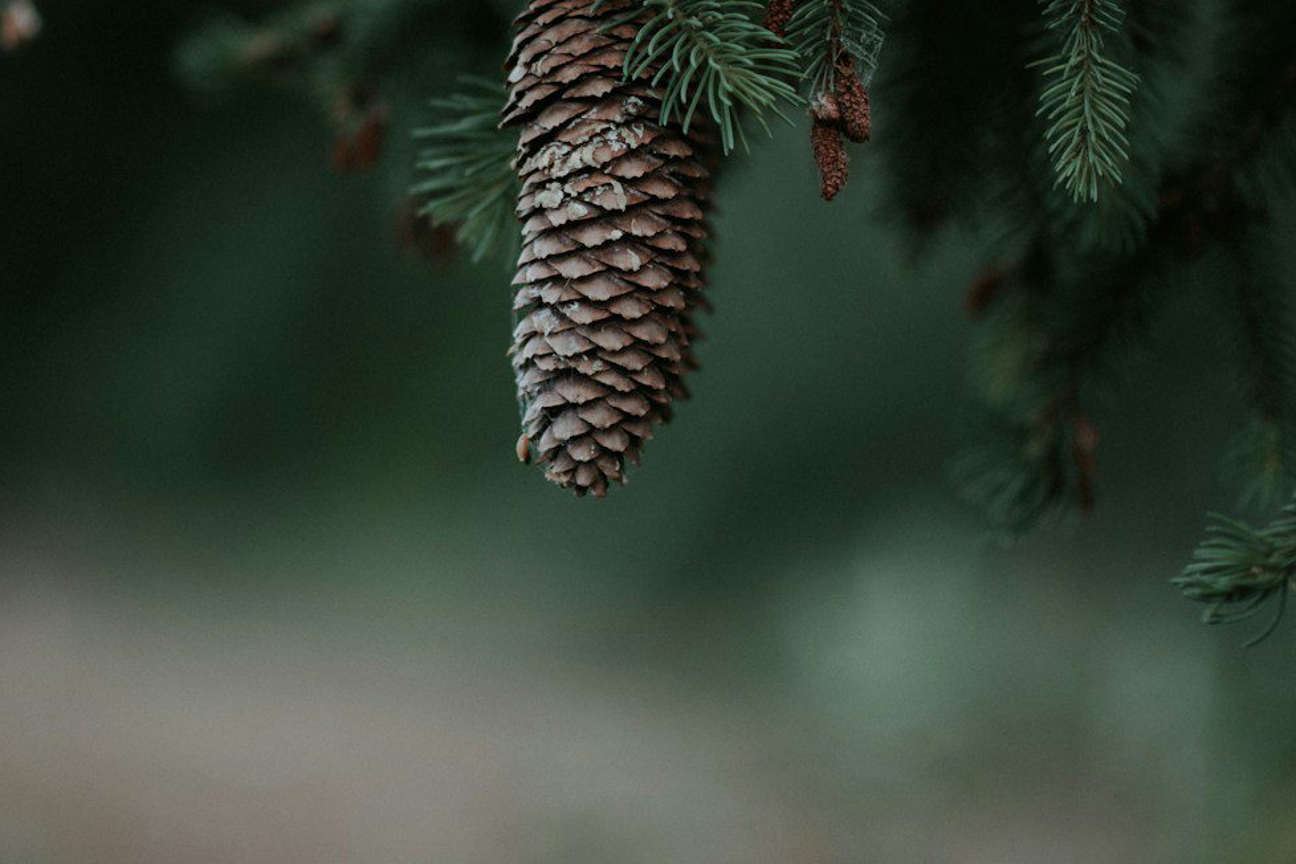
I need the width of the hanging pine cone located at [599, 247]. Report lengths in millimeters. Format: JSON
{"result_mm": 45}
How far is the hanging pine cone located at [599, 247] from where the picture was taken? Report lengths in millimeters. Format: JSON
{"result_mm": 380}
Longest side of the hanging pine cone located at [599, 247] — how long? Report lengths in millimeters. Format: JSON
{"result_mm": 122}
